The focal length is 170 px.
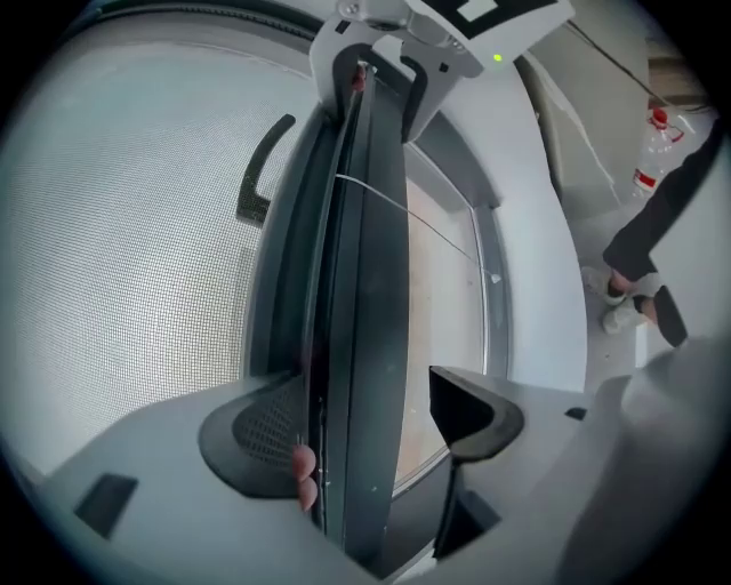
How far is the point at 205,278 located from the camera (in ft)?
0.39

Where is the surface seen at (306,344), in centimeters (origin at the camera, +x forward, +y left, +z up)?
(11.1, 4.0, -3.7)

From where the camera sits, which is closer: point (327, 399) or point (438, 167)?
point (327, 399)

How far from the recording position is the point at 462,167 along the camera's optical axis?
46.7cm

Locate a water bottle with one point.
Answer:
[655,154]

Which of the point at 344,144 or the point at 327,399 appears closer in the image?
the point at 327,399

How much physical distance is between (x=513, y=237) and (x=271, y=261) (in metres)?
0.84

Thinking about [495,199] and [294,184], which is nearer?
[294,184]

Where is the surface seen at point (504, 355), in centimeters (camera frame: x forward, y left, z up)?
(48.6, -48.5, -23.1)

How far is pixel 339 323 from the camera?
10.9cm

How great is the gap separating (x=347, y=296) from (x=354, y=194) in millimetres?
89

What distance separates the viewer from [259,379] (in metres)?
0.08

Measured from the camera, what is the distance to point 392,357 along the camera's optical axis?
0.14 m

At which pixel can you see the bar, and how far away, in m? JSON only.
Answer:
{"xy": [360, 285], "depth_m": 0.128}

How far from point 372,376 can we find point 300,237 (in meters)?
0.12

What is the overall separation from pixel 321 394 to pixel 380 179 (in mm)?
203

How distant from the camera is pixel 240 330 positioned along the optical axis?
0.13 meters

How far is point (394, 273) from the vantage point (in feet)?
0.52

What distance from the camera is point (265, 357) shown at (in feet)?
0.33
